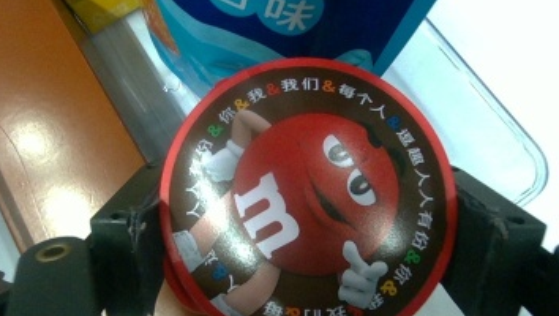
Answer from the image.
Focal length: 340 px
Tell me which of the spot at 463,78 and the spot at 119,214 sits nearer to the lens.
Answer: The spot at 119,214.
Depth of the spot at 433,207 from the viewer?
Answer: About 0.079m.
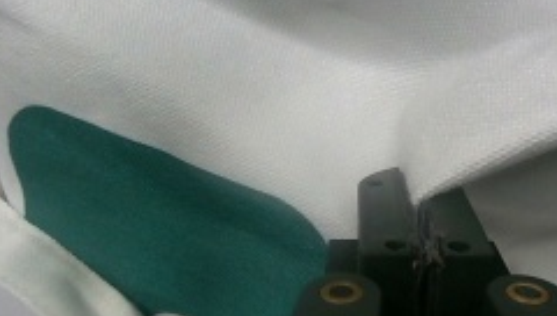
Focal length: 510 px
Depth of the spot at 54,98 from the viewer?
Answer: About 0.203m.
